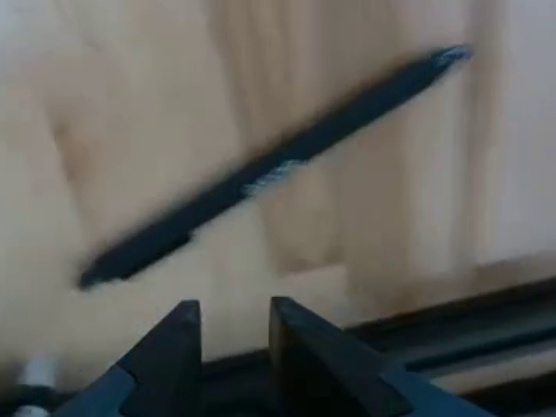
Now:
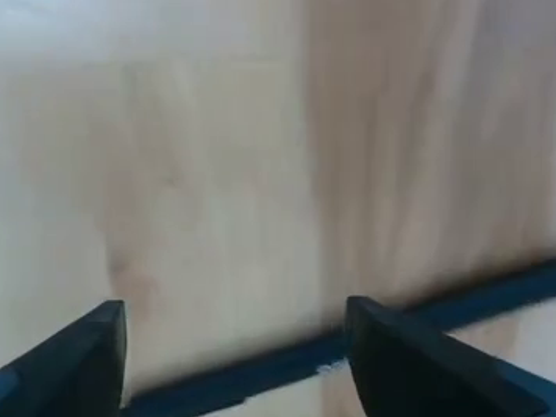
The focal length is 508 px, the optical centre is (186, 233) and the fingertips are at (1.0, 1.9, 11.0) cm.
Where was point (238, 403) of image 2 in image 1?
[185, 241]
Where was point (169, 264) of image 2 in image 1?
[101, 124]
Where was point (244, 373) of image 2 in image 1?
[186, 211]
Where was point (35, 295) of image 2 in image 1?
out of view
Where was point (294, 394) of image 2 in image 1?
[235, 222]
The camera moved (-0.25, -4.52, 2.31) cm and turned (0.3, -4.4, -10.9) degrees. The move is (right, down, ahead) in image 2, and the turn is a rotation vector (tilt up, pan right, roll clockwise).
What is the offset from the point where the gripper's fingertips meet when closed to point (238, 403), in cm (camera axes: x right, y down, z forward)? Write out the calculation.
In image 1: (185, 241)
Lens distortion: small
Corrected for the turn = (185, 241) rotated by (-0.3, 4.4, 10.9) degrees = (222, 247)
Shift in y = 247 - 403 = -156 px
Pixels from centre = 247 - 233 = 14 px
Depth = (focal length * move down - pixels from centre * move ahead) / shift = (508 * (-4.52) - 14 * 2.31) / (-156) = (-2296.16 - 32.34) / (-156) = -2328.5 / (-156) = 14.9 cm
Right of the camera = (x - centre x) * depth / focal length = (238 - 186) * 14.9 / 508 = 1.5 cm
Down from the camera = (y - centre y) * depth / focal length = (403 - 233) * 14.9 / 508 = 5.0 cm
From the fingertips = (right, down, depth) - fingertips = (1.5, 5.0, 14.9) - (1.0, 1.9, 11.0) = (0.5, 3.1, 3.9) cm
Would closing now pinch that exact spot? no
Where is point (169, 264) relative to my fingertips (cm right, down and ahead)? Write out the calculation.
In image 1: (101, 124)
Lens distortion: small
Corrected for the turn = (101, 124) rotated by (-0.3, 4.4, 10.9) degrees = (162, 117)
Shift in y = 117 - 264 = -147 px
Pixels from centre = 117 - 233 = -116 px
Depth = (focal length * move down - pixels from centre * move ahead) / shift = (508 * (-4.52) - (-116) * 2.31) / (-147) = (-2296.16 - (-267.96)) / (-147) = -2028.2 / (-147) = 13.8 cm
Right of the camera = (x - centre x) * depth / focal length = (169 - 186) * 13.8 / 508 = -0.5 cm
Down from the camera = (y - centre y) * depth / focal length = (264 - 233) * 13.8 / 508 = 0.8 cm
From the fingertips = (right, down, depth) - fingertips = (-0.5, 0.8, 13.8) - (1.0, 1.9, 11.0) = (-1.5, -1.1, 2.8) cm
Would closing now pinch that exact spot? no
